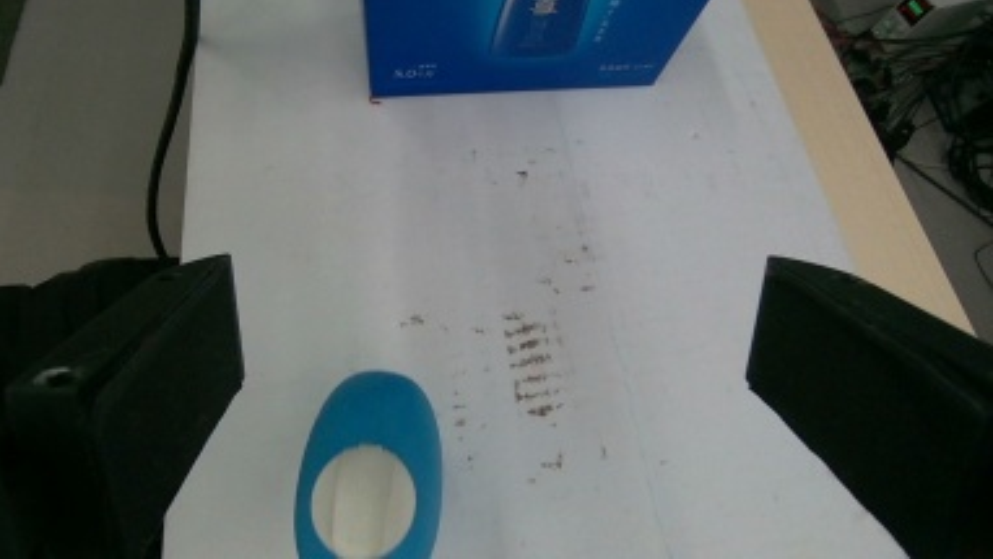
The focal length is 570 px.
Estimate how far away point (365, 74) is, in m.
0.475
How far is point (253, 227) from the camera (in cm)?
41.5
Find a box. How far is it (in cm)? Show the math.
Position in the image: (505, 11)
Endpoints: (365, 15), (697, 15)
Size in the image = 697 - 365 = 332 px
Physical size ≈ 24.1 cm
Distance = focal length * physical size / size in the image = 570 * 24.1 / 332 = 41.4 cm
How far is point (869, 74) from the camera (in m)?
1.310
